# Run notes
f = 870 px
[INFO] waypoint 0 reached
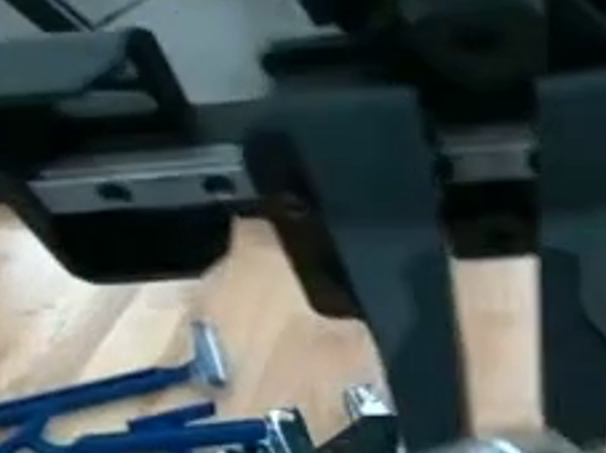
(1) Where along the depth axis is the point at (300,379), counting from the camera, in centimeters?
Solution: That's 44.9 cm.
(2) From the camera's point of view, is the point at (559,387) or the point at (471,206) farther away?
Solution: The point at (471,206) is the more distant one.
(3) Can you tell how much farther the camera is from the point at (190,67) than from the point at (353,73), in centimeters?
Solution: 351.7 cm, approximately.
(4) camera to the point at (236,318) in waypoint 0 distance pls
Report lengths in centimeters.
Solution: That's 50.7 cm.
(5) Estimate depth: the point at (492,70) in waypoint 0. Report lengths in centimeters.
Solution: I'd estimate 14.8 cm.
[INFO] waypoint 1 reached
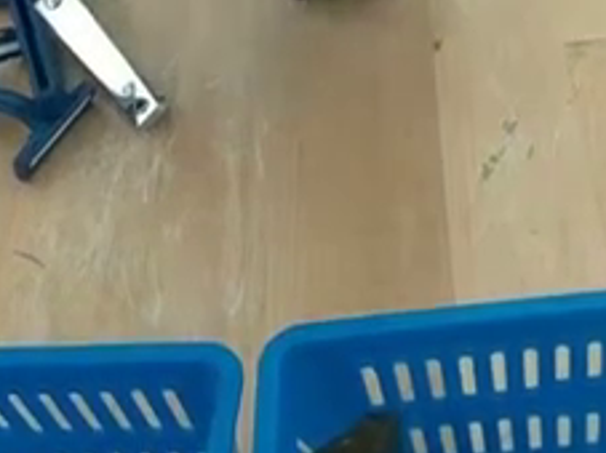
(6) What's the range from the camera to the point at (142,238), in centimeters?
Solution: The depth is 28.8 cm.
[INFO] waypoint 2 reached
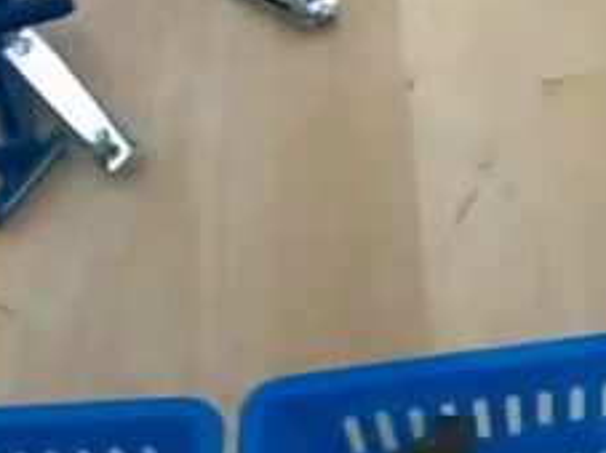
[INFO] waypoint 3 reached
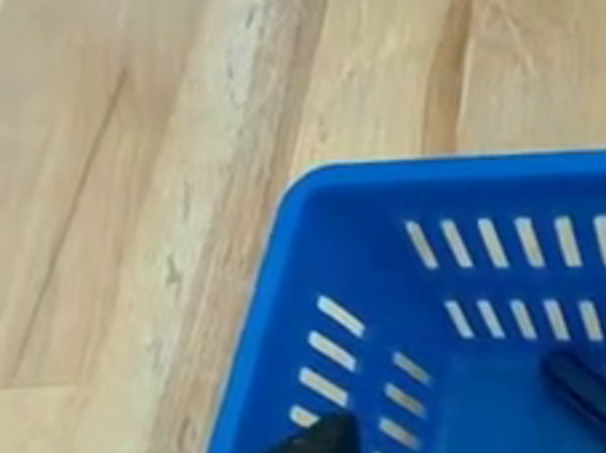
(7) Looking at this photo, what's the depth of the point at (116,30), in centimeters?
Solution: 31.6 cm from the camera.
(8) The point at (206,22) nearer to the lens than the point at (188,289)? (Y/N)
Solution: N.
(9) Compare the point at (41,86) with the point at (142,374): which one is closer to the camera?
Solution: Going with the point at (142,374).
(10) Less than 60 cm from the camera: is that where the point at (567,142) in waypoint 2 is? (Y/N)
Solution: Y.
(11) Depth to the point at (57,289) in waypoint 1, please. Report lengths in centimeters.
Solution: I'd say 28.2 cm.
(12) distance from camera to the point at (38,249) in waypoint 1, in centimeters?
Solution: Estimated at 29.4 cm.
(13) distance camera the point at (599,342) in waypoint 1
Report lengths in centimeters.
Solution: It's roughly 17.6 cm from the lens.
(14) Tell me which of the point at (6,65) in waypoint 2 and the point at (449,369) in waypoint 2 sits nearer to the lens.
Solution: The point at (449,369) in waypoint 2, by the look of it.
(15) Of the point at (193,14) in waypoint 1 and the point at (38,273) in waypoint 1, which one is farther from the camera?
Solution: That's the point at (193,14) in waypoint 1.
